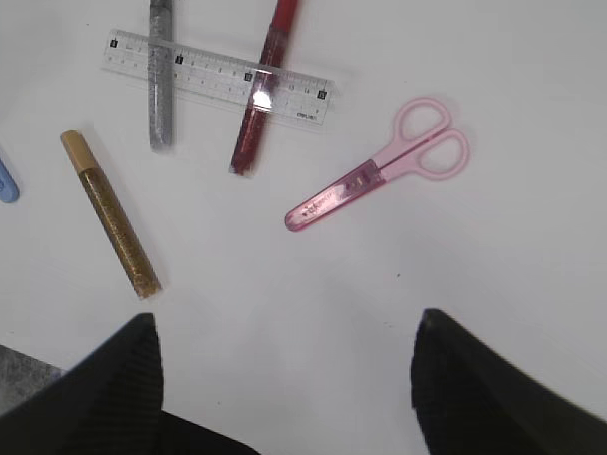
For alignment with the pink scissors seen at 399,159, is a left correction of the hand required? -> no
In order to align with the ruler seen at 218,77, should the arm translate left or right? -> left
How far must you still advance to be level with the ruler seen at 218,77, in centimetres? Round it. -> 24 centimetres
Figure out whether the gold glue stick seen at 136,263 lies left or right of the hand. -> left
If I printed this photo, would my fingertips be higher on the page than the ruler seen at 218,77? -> no
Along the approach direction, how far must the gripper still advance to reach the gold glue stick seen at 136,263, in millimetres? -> 196 millimetres
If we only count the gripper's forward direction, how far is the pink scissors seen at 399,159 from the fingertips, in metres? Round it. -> 0.20 metres
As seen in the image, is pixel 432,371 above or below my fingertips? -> below
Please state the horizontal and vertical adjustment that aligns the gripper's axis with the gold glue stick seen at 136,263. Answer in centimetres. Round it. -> left 10 centimetres, down 9 centimetres
